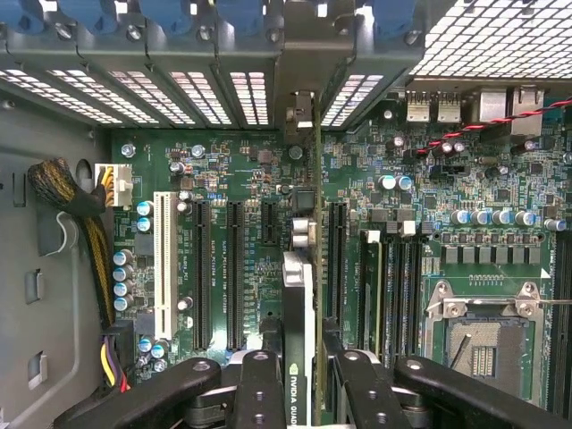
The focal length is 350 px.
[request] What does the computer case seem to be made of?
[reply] Grey metal
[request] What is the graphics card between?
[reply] The graphics card is between the gripper's jaws.
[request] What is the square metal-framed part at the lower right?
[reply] A CPU socket
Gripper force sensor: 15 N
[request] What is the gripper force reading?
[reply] 15 N
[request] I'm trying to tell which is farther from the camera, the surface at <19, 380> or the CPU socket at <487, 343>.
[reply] the CPU socket at <487, 343>
